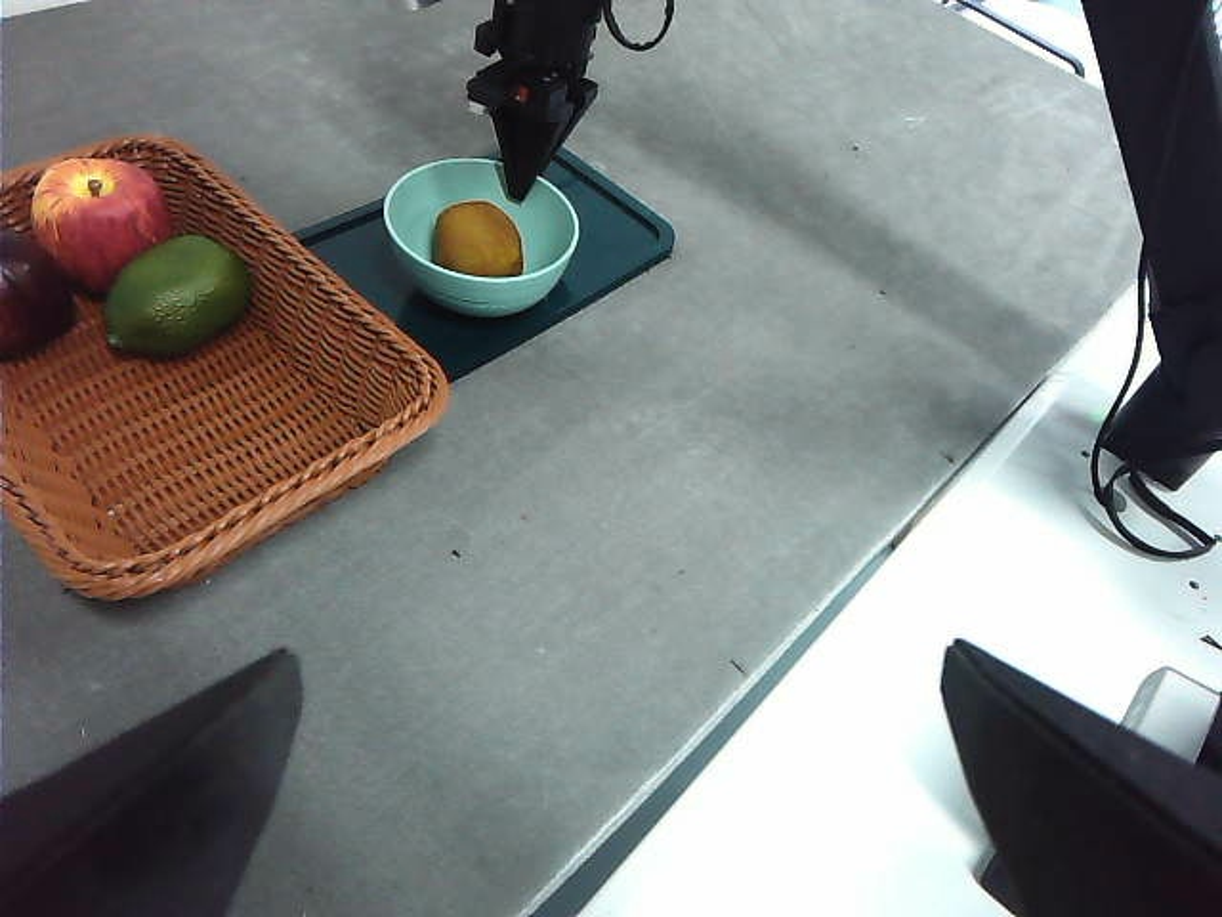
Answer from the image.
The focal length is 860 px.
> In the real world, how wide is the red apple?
about 0.069 m
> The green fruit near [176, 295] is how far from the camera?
about 0.465 m
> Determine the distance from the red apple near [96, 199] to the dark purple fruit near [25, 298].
about 0.065 m
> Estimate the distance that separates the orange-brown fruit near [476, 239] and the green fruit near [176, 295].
about 0.174 m
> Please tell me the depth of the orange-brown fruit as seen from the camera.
about 0.547 m
